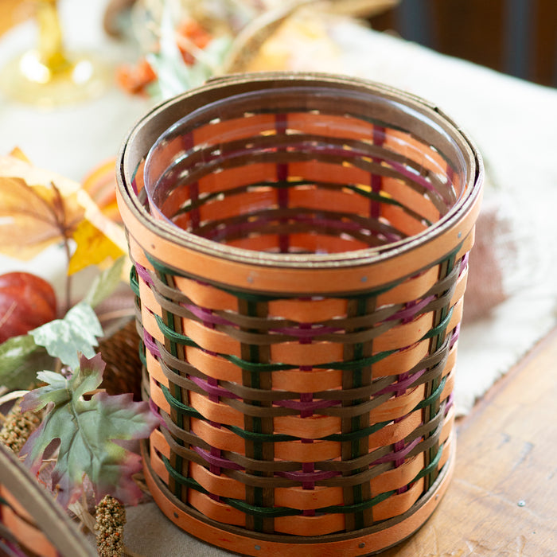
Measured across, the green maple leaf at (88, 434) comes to 7.4 centimeters.
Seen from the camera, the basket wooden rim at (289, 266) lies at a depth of 49.7 centimeters.
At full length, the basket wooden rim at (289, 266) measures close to 16.0 centimeters.
